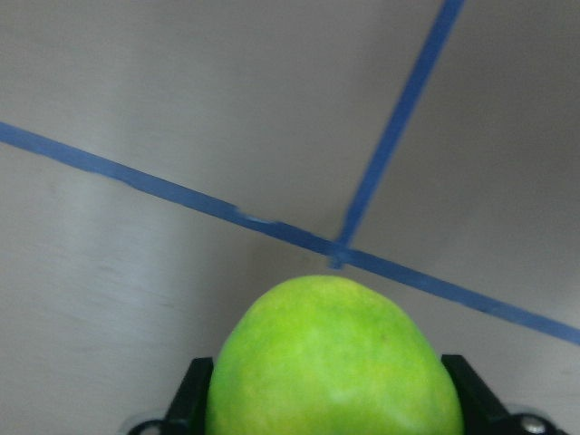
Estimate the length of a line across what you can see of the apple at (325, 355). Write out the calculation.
True size ≈ 7.2 cm
Endpoints: (219, 355), (436, 355)
Size in pixels = 436 - 219 = 217 px
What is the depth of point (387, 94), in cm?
22.0
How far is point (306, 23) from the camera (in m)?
0.210
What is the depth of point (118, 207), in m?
0.230
